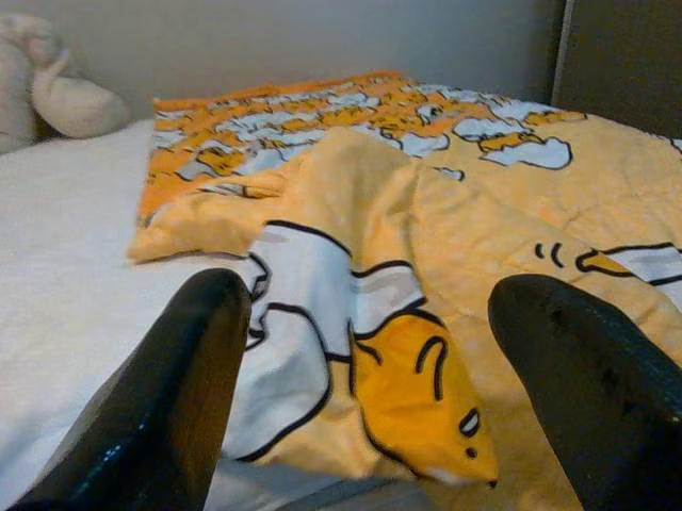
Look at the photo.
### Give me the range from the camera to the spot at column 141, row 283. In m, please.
approximately 0.471 metres

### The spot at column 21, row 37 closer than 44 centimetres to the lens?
no

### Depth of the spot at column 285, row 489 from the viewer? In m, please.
approximately 0.321 metres

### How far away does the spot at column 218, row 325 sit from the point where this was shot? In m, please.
approximately 0.084 metres

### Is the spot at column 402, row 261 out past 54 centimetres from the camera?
no

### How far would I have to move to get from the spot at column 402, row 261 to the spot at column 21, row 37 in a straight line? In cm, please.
approximately 122.6 centimetres

